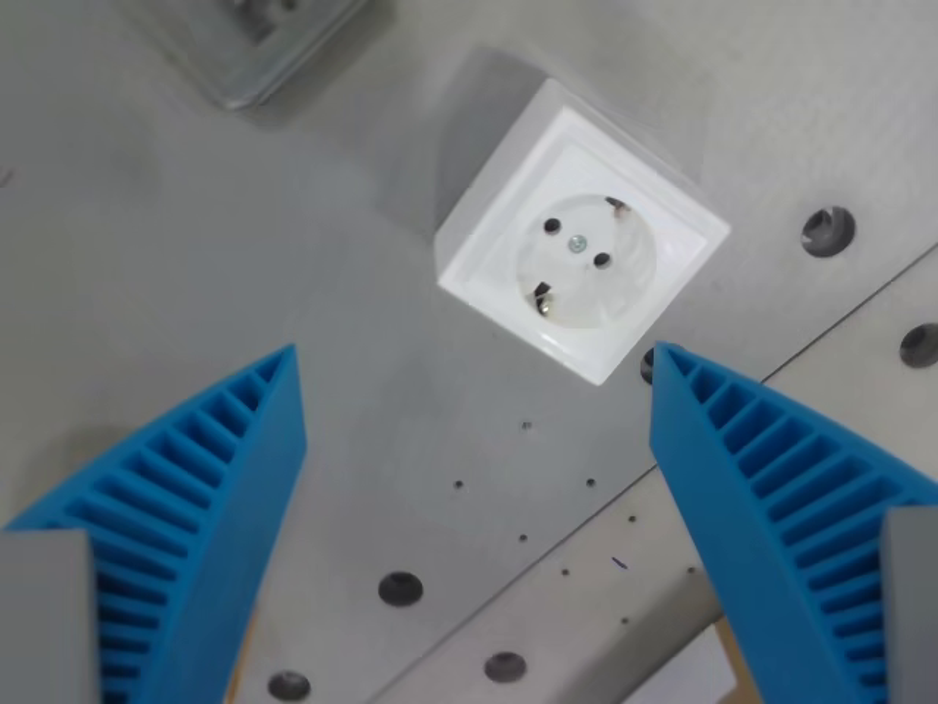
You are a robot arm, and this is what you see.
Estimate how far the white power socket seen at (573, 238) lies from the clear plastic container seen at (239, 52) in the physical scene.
4.3 inches

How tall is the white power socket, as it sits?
2.0 inches

